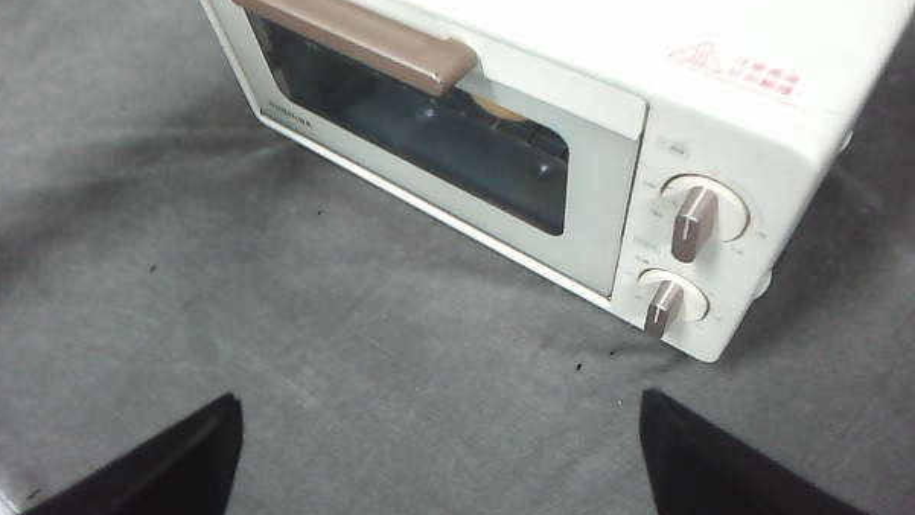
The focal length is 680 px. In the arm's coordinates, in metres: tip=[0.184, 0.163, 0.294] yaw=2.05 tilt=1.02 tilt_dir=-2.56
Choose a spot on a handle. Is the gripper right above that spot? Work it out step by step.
Handle: at (419, 60)
Where the gripper would land: below the image
Gap right in the image ≈ -0.023 m
Gap up in the image ≈ 0.194 m
Image right, in the arm's axes = (cos(yaw), sin(yaw)) = (cos(2.05), sin(2.05)) = (-0.461, 0.887)
Image up, in the arm's axes = (-sin(yaw), cos(yaw)) = (-0.887, -0.461)
Move = gap right × image right + gap up × image up = -0.023 × (-0.461, 0.887) + 0.194 × (-0.887, -0.461) = (-0.161, -0.110) m
Goal = tip + move = (0.184, 0.163) + (-0.161, -0.110) = (0.023, 0.053) m
Distance to move = √((-0.161)² + (-0.110)²) = 0.195 m
Lined up (within 0.02 m)? 0.195 ≥ 0.02, so no
